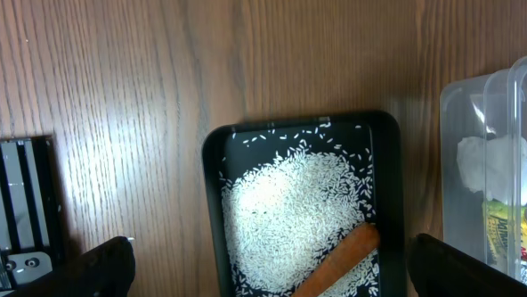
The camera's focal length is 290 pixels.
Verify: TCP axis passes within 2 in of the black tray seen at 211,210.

No.

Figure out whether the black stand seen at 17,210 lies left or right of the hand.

Left.

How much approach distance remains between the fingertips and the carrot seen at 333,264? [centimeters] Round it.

15 cm.

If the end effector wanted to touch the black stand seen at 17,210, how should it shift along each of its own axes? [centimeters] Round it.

23 cm to the left / 9 cm down / 14 cm forward.

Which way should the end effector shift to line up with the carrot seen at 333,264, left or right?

Right.

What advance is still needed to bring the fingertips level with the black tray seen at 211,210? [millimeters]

169 mm.

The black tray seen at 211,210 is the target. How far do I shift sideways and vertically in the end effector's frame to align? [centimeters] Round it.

6 cm to the left / 12 cm down.

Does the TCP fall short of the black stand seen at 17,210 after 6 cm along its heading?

Yes.

